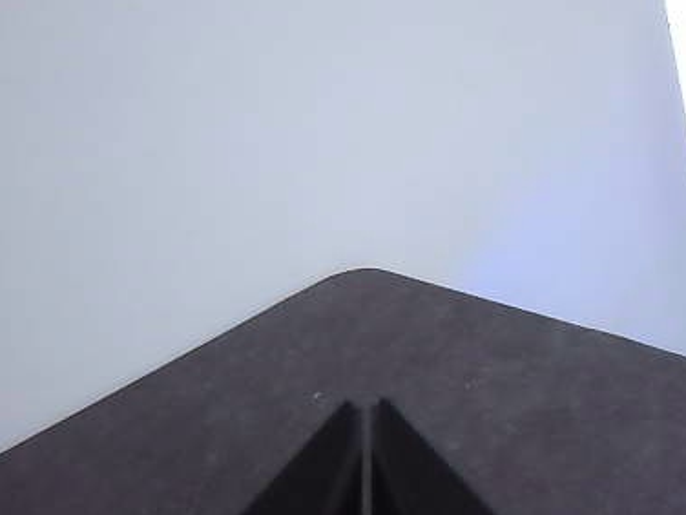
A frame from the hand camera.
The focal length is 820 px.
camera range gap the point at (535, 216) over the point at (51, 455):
0.368 m
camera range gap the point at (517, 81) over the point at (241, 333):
0.158 m
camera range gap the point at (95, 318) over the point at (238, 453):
0.139 m
